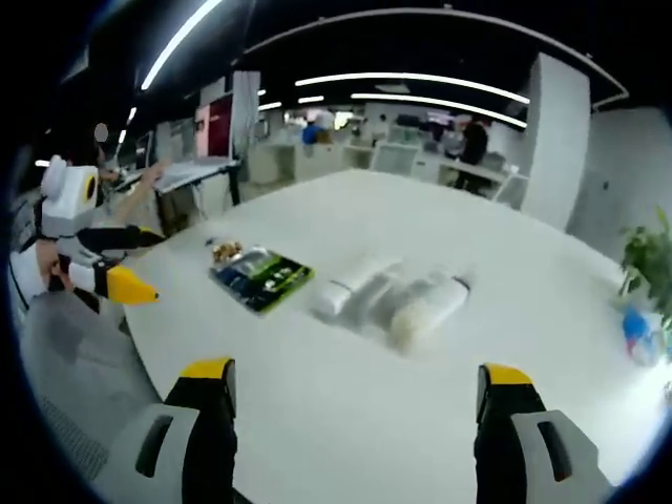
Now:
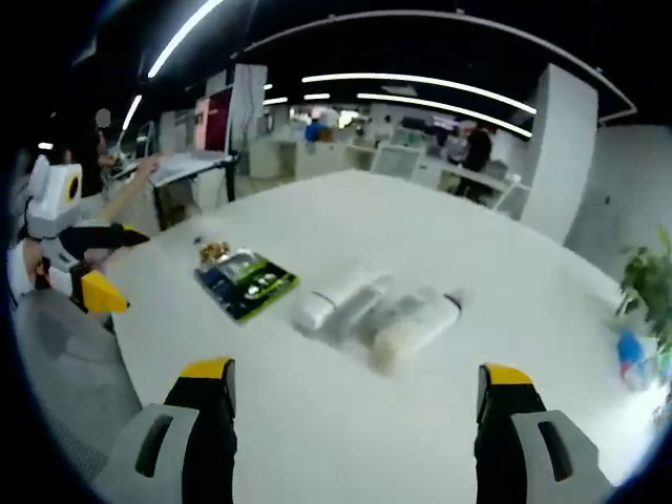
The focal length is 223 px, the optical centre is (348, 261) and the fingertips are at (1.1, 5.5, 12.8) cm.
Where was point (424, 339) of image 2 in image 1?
[437, 318]
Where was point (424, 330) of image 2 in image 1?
[436, 310]
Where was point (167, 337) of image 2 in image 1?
[186, 334]
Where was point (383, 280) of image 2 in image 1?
[394, 268]
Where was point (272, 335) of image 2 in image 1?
[292, 324]
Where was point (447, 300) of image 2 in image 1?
[456, 282]
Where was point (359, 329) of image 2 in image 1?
[376, 312]
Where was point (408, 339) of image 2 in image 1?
[423, 319]
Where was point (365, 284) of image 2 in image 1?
[378, 271]
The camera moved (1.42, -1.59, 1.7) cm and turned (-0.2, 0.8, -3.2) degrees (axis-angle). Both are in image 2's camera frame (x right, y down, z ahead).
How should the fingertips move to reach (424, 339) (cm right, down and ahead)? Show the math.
Match in image 1: (437, 318)
Lens distortion: too large to triangulate
Depth ≈ 23.0 cm
Right of the camera ≈ 8.6 cm
Down from the camera ≈ 8.7 cm
Offset = (right, down, depth) - fingertips = (8.6, 8.7, 23.0) - (1.1, 5.5, 12.8) = (7.5, 3.2, 10.2) cm
Would closing now pinch that exact spot? no
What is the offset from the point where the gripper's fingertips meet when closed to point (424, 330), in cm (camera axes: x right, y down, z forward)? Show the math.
Match in image 1: (436, 310)
Lens distortion: too large to triangulate
Depth ≈ 23.5 cm
Right of the camera ≈ 8.7 cm
Down from the camera ≈ 7.8 cm
Offset = (right, down, depth) - fingertips = (8.7, 7.8, 23.5) - (1.1, 5.5, 12.8) = (7.6, 2.3, 10.7) cm
Would closing now pinch that exact spot? no
